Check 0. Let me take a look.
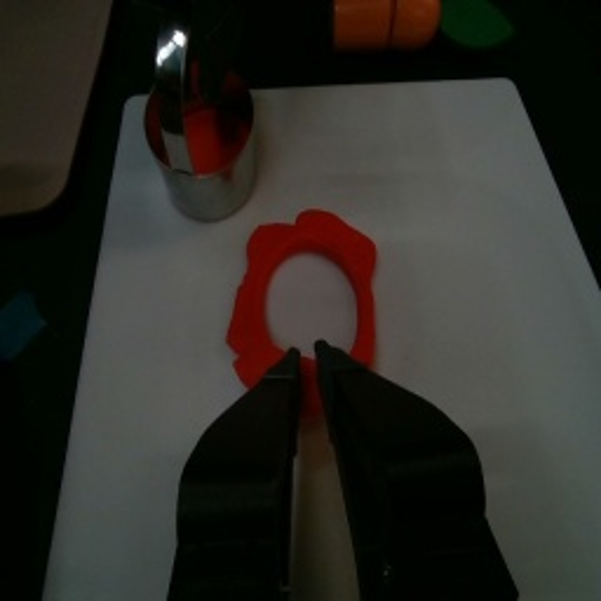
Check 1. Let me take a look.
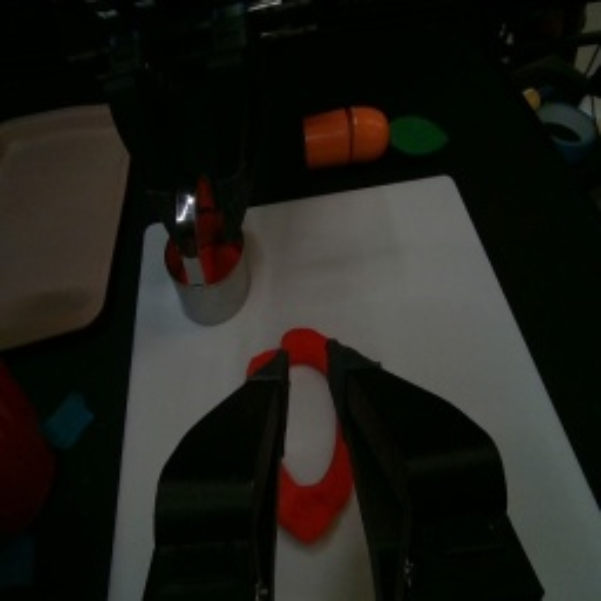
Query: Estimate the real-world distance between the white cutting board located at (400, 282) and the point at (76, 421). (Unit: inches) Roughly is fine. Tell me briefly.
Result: Roughly 8 in.
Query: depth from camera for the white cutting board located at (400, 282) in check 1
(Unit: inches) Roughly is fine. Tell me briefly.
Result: Roughly 10 in.
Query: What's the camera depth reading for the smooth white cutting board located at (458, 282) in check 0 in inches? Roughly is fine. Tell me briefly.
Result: Looks like 6 in.
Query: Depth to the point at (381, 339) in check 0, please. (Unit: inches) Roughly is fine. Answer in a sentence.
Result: It's 6 in away.
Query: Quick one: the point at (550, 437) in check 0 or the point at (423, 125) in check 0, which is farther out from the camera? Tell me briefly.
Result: Farther: the point at (423, 125) in check 0
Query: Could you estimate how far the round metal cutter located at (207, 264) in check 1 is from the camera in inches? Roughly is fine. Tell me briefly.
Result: Approximately 9 in.
